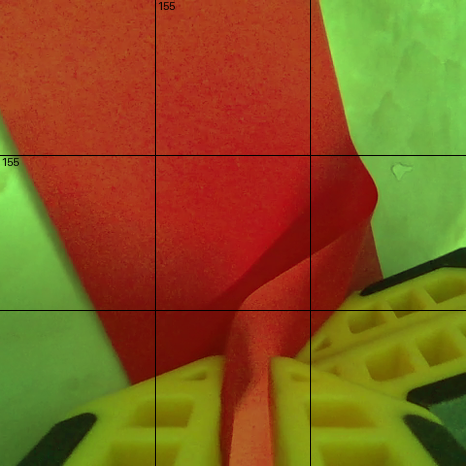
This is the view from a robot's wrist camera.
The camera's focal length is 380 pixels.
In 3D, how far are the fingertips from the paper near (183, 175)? 51 millimeters
